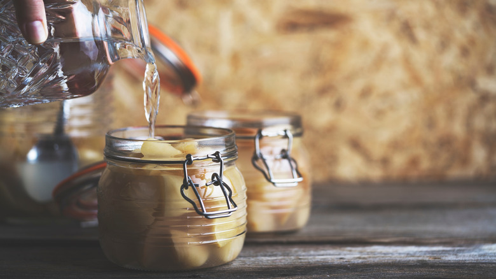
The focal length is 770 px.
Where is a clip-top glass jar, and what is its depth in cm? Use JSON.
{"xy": [171, 199], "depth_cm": 56.6}
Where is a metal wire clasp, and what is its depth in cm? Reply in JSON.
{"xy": [213, 181], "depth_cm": 57.9}
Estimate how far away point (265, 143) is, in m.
0.684
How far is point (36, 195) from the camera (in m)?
0.691
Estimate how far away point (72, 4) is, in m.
0.571
